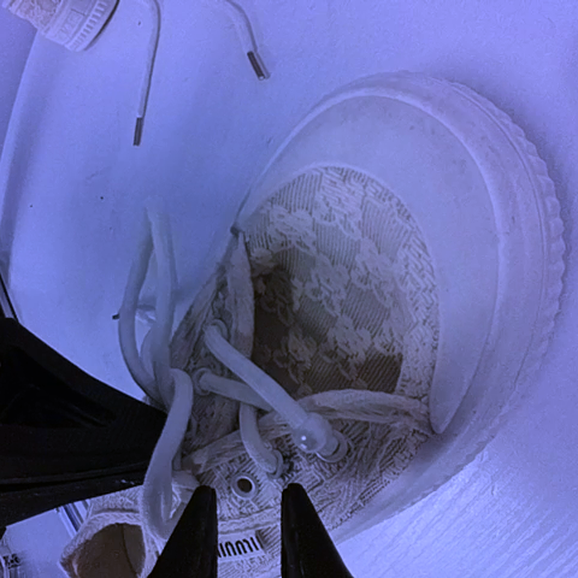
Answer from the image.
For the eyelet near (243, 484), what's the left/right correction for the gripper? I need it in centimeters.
left 0.4
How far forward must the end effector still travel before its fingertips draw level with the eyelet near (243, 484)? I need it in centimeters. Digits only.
1.4
